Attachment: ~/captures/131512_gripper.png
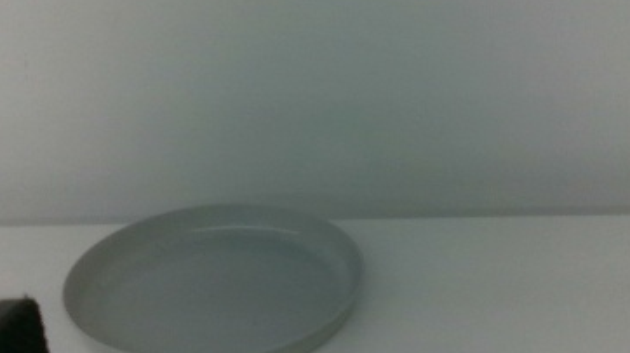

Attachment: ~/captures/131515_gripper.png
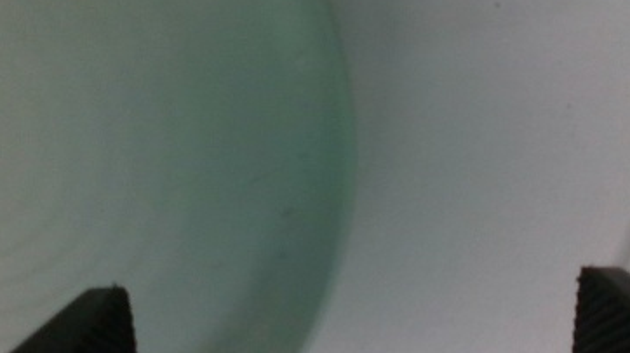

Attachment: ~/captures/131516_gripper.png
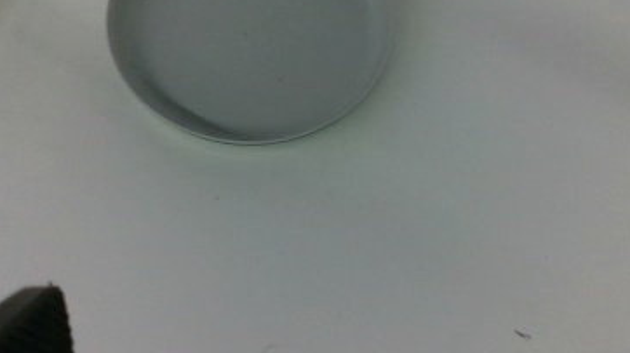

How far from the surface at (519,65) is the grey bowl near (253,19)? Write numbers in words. eighteen centimetres
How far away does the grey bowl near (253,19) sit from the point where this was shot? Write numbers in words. fifty-two centimetres
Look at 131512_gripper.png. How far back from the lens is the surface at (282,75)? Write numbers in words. sixty-three centimetres
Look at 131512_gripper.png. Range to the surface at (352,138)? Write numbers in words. sixty-five centimetres
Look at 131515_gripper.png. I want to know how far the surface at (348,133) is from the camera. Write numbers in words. eighteen centimetres
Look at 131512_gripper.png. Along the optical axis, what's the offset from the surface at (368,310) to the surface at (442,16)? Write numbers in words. twelve centimetres
